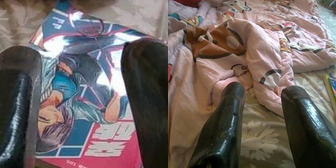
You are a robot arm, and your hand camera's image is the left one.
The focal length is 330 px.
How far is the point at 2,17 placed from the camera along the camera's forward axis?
0.397 metres

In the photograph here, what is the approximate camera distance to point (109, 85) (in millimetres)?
338

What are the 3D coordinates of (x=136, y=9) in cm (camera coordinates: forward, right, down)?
(45.2, 7.2, -10.4)

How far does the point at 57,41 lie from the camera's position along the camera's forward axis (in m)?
0.364

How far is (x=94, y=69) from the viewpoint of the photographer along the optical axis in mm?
349

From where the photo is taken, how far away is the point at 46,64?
33.9cm

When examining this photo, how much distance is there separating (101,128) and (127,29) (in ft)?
0.494

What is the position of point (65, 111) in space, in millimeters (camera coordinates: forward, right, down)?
(308, -18, 25)

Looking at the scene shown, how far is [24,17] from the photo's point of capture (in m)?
0.404

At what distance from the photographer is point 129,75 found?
0.101 metres

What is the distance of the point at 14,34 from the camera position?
0.383 m

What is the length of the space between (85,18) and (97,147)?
0.584 ft

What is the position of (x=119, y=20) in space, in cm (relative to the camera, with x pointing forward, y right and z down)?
(43.0, 4.6, -8.5)

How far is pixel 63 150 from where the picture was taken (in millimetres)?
282

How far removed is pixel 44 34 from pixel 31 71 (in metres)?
0.287
